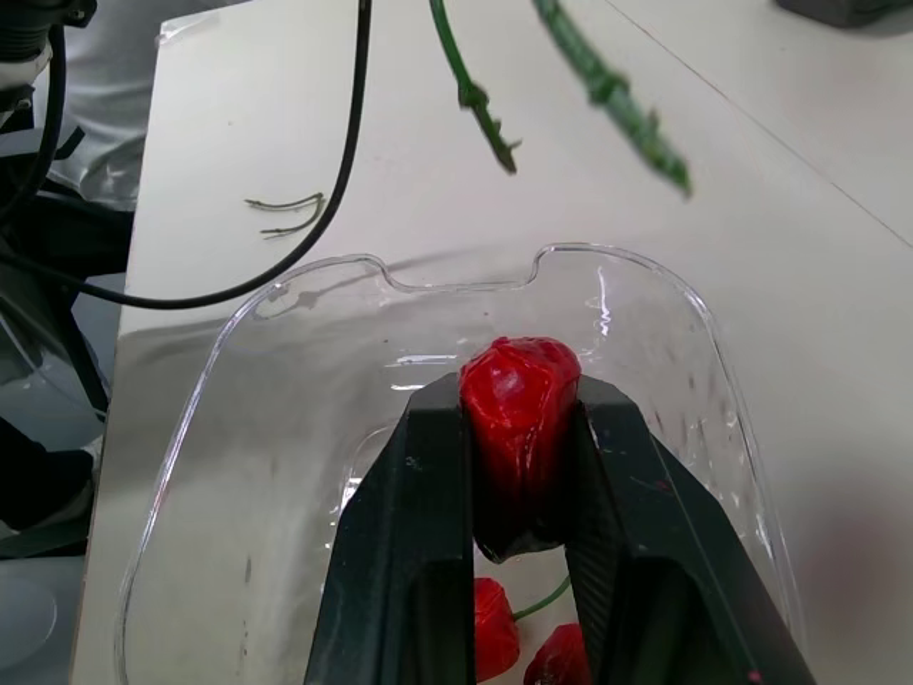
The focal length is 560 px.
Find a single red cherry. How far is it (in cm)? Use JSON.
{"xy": [517, 403], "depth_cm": 7.3}
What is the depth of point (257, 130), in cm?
40.8
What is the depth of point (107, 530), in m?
0.230
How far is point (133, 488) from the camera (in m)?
0.240
